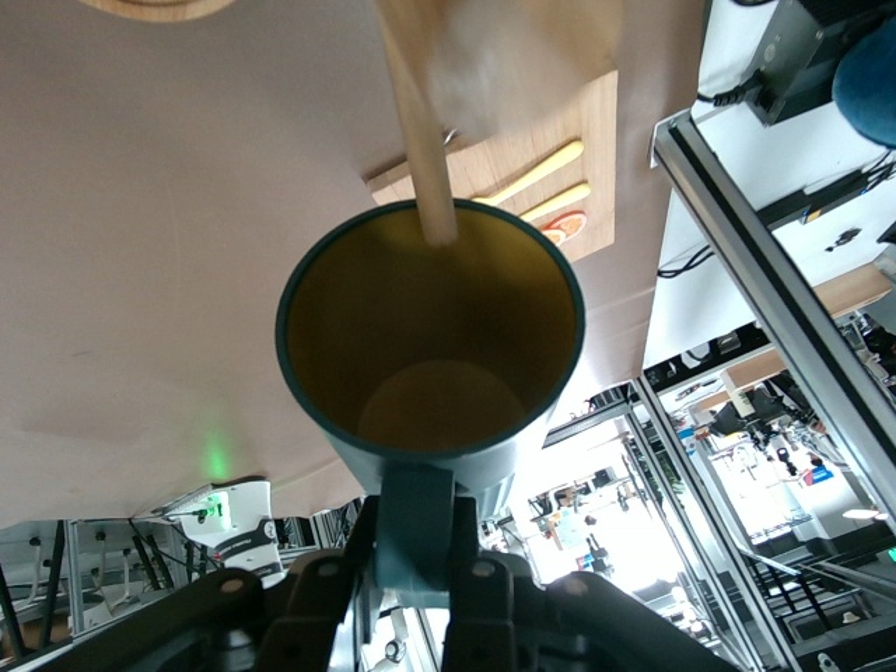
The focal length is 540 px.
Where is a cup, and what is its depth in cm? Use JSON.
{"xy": [430, 357], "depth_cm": 19.9}
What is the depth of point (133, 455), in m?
0.85
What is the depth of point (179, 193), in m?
0.43
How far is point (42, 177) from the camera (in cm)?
37.3
